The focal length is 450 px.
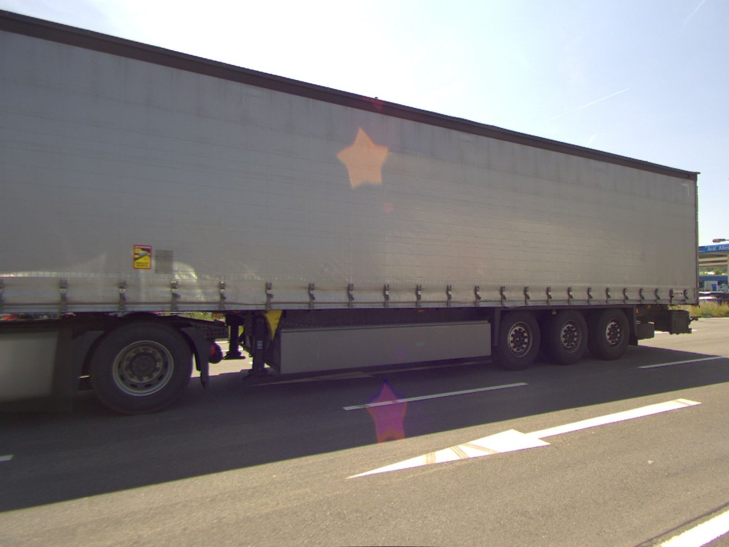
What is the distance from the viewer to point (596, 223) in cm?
853

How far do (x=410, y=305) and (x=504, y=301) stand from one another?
1685 millimetres

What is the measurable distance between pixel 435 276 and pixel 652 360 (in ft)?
16.0

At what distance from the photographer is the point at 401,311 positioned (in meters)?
7.13

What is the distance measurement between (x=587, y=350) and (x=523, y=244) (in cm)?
259

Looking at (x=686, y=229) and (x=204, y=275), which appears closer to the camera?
(x=204, y=275)

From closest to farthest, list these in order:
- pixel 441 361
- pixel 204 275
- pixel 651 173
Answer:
1. pixel 204 275
2. pixel 441 361
3. pixel 651 173

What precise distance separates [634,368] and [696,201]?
5.20 meters

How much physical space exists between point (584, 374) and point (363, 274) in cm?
401

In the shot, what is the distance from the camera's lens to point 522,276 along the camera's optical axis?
7646mm

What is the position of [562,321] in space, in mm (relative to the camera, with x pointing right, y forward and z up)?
(3745, 8213, -871)

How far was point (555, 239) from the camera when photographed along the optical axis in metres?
8.03

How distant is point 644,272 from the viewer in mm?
9202

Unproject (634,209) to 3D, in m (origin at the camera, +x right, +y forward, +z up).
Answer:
(5.66, 9.05, 1.28)

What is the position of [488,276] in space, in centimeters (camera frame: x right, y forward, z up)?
(206, 728, -4)

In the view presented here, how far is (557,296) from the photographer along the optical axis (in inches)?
316

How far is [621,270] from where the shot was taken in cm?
885

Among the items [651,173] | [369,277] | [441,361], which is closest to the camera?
[369,277]

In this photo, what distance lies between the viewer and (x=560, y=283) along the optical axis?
8.03 metres

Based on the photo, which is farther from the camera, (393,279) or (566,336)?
(566,336)

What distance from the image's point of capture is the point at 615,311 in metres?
8.82

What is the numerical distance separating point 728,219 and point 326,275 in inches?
1190
